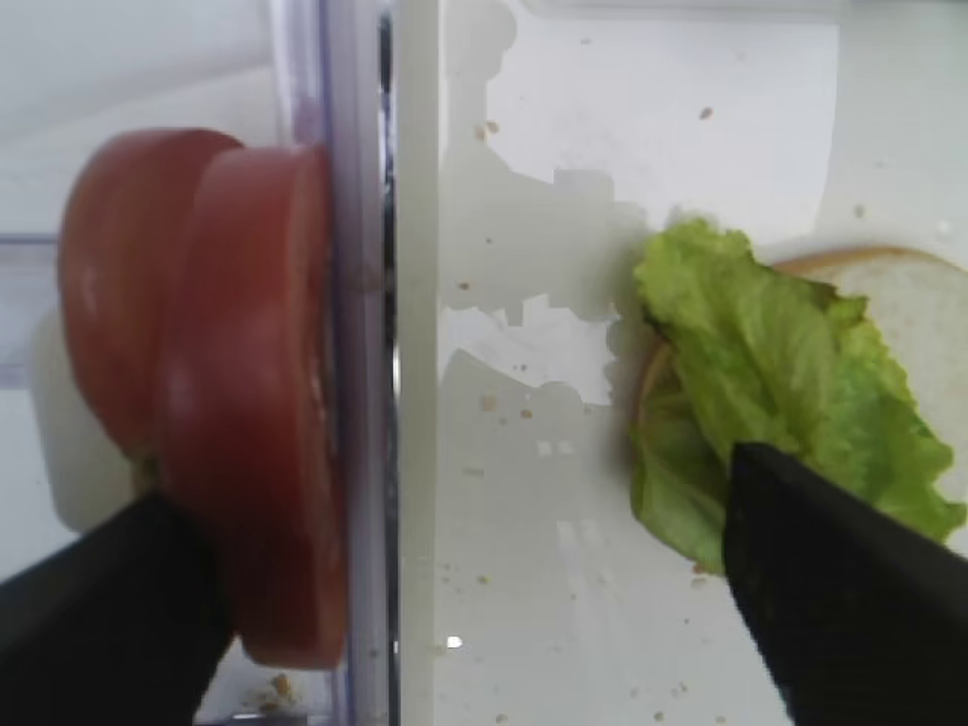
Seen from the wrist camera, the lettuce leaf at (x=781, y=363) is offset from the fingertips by 5.7cm right.
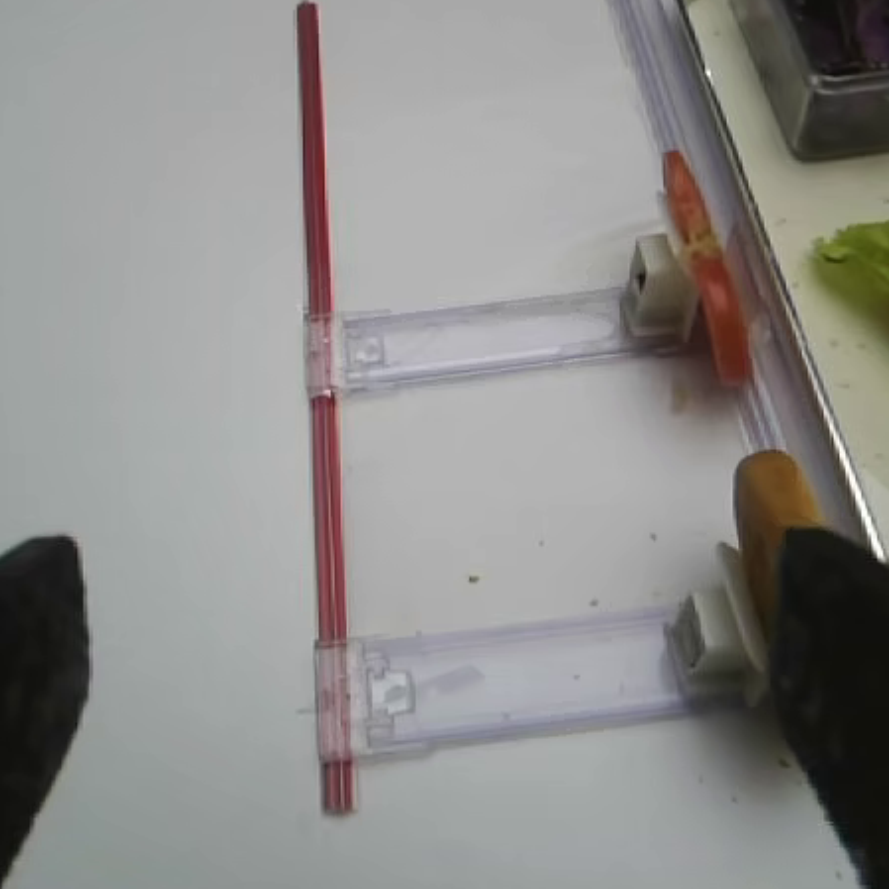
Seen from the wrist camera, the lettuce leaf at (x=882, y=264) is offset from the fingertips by 17.8cm right.
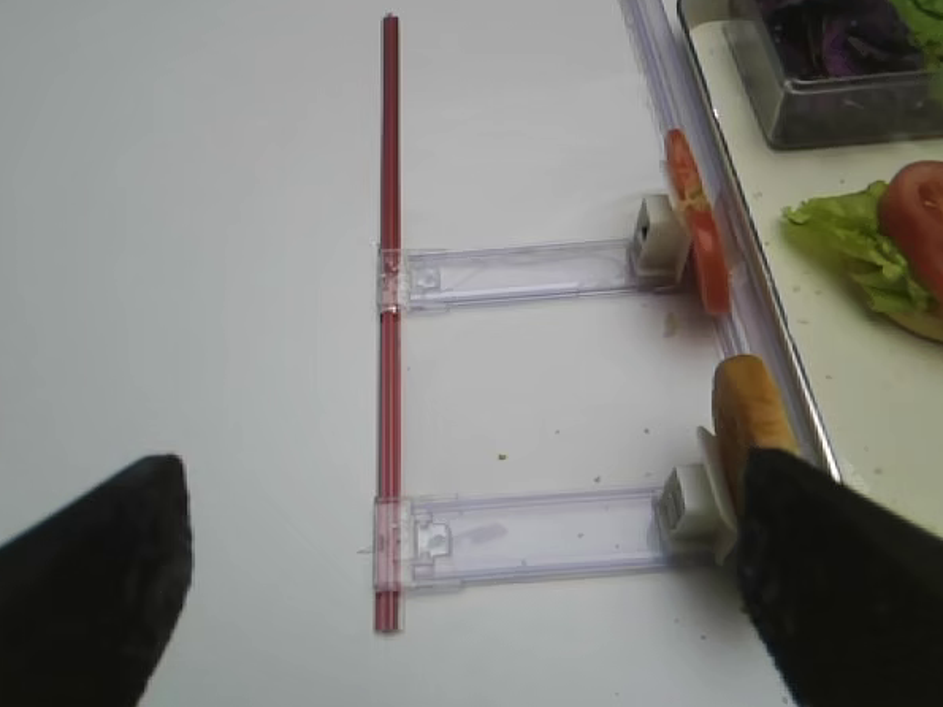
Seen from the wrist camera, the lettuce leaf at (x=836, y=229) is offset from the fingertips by 18.6cm right.
